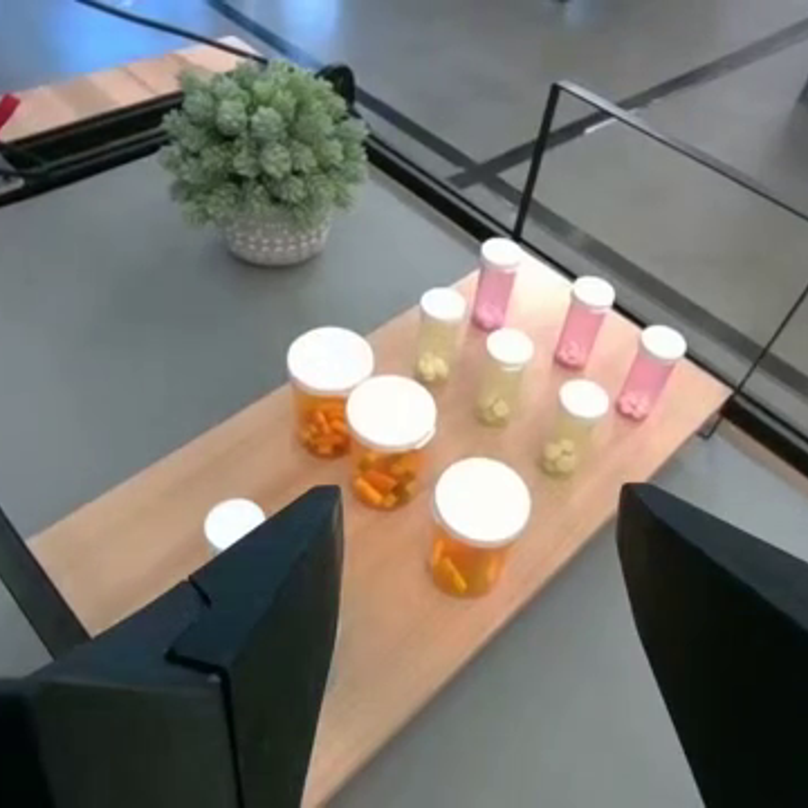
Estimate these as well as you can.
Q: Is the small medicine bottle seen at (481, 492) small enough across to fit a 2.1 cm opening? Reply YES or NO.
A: NO
